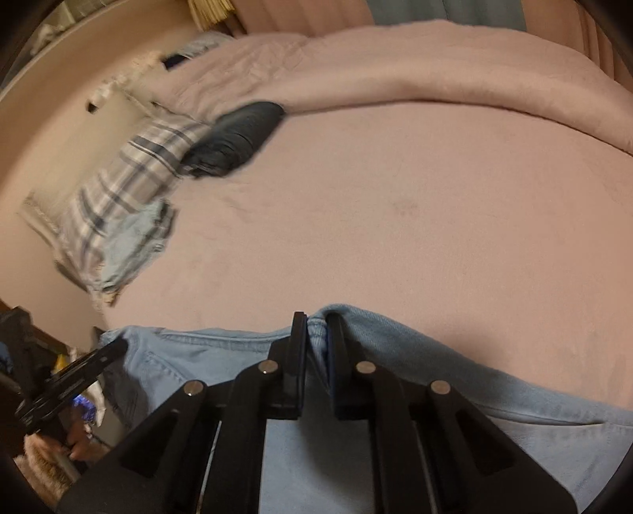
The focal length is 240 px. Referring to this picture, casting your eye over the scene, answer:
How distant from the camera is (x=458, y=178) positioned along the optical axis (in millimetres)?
236

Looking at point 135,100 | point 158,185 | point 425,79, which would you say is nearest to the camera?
point 425,79

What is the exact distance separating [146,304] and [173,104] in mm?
743

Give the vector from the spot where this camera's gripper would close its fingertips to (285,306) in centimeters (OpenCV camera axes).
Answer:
(-3.2, 1.3, 10.9)

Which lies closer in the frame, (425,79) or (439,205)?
(439,205)

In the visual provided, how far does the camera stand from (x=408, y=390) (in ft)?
0.223

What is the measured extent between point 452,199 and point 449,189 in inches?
0.61

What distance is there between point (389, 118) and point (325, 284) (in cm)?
31.4

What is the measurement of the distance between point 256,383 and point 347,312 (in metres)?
0.061

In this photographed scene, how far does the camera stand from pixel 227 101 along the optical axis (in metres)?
0.627

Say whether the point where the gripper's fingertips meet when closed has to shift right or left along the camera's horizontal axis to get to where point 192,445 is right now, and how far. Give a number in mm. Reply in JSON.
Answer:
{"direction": "left", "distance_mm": 34}

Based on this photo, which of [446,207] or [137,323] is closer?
[446,207]

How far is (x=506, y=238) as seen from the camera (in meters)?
0.177

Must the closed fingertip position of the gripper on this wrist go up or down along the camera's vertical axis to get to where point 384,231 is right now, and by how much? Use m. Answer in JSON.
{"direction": "up", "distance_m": 0.063}

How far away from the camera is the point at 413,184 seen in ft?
0.844

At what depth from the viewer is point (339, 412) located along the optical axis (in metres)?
0.065

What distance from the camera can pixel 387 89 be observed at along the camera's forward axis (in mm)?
355

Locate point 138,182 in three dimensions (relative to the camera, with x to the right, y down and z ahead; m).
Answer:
(-0.492, -0.205, 0.518)

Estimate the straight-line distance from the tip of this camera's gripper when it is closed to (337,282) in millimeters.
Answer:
103

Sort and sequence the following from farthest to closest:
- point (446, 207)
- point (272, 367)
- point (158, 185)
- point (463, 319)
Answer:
1. point (158, 185)
2. point (446, 207)
3. point (463, 319)
4. point (272, 367)

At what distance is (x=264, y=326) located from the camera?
0.767ft

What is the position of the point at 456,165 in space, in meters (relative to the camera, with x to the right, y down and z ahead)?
(0.172, -0.113, 0.247)

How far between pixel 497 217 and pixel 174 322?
415 millimetres

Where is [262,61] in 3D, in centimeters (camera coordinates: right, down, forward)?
(-21.0, -76.6, 70.3)

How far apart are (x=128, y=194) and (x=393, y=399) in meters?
0.734

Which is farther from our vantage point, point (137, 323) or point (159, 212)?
point (159, 212)

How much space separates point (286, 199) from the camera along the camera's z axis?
0.332 metres
